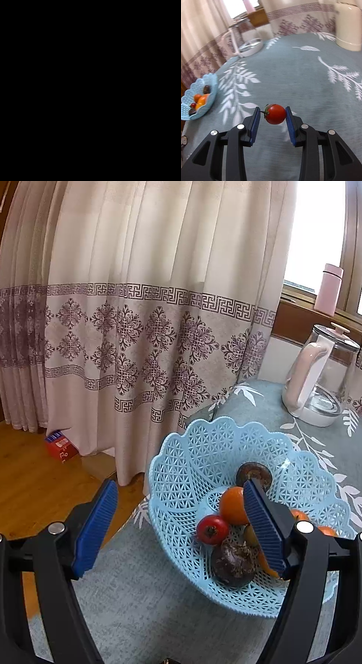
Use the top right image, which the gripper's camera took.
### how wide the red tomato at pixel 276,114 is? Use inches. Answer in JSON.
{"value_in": 1.1}

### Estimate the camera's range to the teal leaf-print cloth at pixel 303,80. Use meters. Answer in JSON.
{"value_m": 0.207}

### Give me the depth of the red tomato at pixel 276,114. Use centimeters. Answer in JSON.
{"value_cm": 10.6}

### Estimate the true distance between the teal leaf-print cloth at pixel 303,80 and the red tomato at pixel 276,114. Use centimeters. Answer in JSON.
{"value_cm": 13.1}

